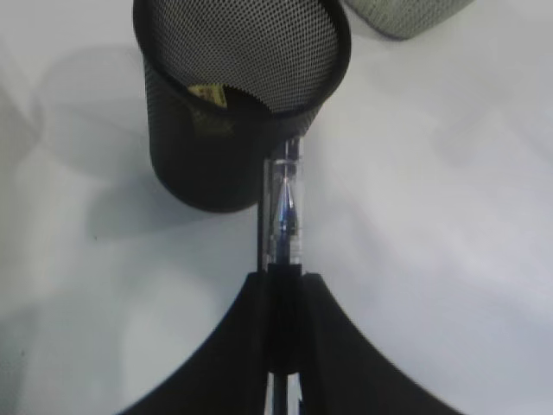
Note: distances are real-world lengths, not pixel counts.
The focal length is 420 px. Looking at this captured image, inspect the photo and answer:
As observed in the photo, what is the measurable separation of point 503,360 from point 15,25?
0.351m

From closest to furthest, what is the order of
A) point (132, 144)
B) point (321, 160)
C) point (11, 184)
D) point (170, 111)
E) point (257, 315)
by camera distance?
point (257, 315), point (170, 111), point (11, 184), point (132, 144), point (321, 160)

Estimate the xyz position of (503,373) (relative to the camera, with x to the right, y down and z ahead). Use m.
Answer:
(0.131, 0.105, 0.249)

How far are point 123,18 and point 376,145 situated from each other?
0.184m

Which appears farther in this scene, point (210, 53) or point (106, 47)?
point (106, 47)

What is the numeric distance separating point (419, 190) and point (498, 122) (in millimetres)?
97

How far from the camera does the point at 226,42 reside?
0.720 feet

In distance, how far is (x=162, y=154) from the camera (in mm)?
206

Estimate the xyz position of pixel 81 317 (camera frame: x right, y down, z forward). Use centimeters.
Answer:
(-9.5, 6.0, 20.7)

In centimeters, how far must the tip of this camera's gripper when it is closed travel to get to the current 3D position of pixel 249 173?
8.5

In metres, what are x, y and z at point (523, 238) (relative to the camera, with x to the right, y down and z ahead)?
(0.165, 0.030, 0.288)

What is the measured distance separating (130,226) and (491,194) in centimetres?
23.6

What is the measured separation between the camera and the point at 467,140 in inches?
12.13

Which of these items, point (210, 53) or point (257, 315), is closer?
point (257, 315)

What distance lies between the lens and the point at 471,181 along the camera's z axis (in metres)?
0.295

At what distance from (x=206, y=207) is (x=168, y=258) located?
34mm

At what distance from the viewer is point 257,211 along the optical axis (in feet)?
0.815

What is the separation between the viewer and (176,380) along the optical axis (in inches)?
2.76

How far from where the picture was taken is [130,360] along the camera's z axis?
20.6cm

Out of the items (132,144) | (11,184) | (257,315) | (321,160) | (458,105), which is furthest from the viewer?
(458,105)

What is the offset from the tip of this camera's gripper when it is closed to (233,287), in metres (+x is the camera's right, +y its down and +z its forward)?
(-0.026, 0.019, 0.109)

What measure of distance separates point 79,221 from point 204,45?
112mm

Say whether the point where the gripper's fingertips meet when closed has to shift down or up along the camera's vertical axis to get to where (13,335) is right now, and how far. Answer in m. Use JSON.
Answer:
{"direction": "down", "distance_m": 0.034}

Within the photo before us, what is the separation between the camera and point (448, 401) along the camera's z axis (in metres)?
0.236

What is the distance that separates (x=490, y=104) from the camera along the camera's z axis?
327 mm

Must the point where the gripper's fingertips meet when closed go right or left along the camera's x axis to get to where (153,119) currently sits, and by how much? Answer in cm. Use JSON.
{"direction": "left", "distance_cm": 5.7}

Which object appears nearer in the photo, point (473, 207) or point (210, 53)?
point (210, 53)
